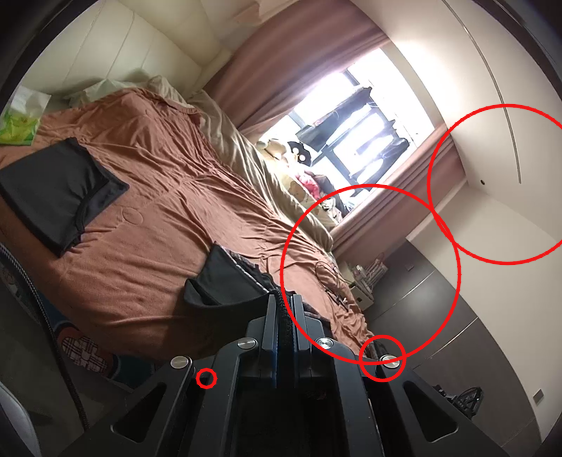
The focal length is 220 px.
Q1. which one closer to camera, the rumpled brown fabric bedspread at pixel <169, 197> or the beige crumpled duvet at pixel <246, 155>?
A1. The rumpled brown fabric bedspread.

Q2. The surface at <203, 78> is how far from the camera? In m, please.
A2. 1.28 meters.

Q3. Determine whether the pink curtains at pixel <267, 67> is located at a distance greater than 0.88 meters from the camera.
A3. Yes.

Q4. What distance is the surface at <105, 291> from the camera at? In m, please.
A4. 0.25 meters.

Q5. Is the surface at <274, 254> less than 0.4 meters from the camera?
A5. No.

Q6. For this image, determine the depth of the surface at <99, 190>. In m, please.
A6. 0.35 meters.

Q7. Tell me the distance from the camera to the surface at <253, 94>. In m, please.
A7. 1.46 meters.

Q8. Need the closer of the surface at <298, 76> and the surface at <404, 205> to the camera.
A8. The surface at <298, 76>.

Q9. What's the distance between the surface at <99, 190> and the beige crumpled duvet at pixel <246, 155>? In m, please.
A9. 1.04 meters.

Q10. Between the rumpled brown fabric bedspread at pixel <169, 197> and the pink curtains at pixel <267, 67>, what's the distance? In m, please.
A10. 1.53 meters.

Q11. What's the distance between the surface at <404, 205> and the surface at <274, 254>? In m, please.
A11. 1.78 meters.

